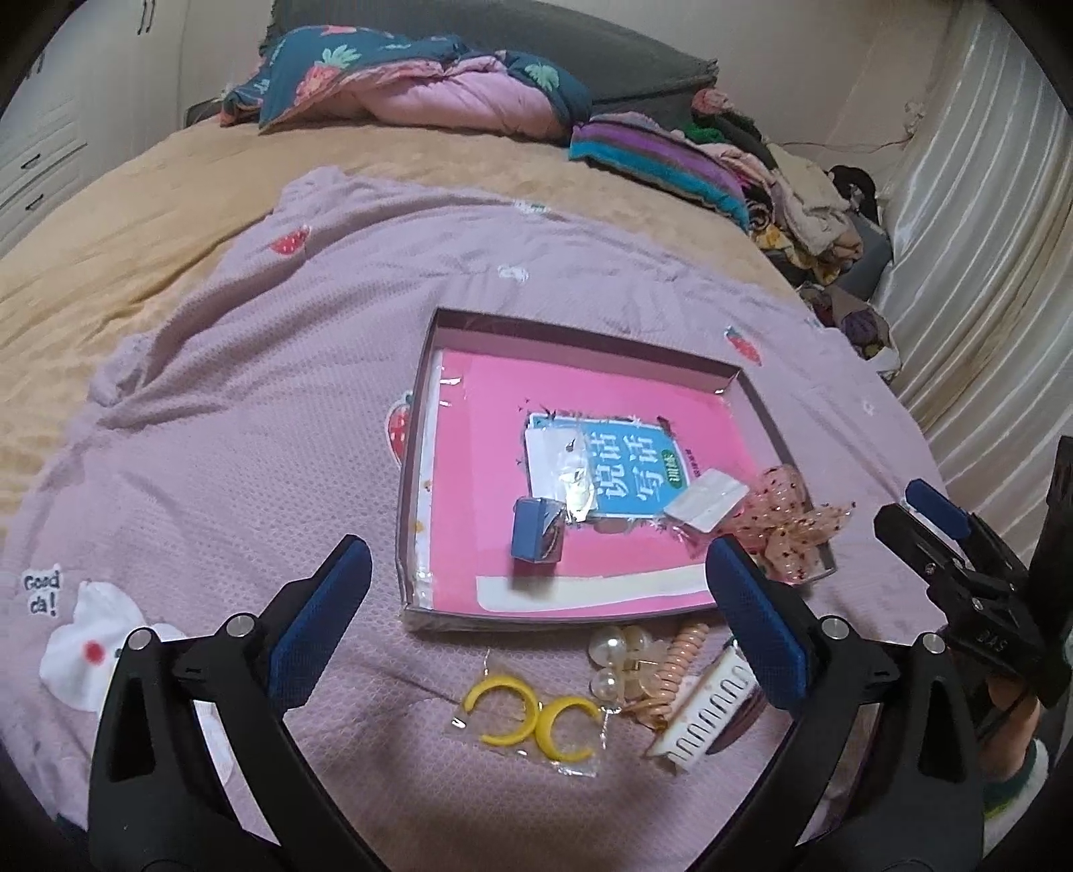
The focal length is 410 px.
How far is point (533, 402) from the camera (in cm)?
31.4
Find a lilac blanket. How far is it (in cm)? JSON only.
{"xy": [225, 449], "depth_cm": 21.4}
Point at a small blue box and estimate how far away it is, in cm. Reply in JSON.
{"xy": [538, 534], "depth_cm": 19.4}
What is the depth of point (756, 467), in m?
0.343
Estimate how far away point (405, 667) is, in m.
0.171
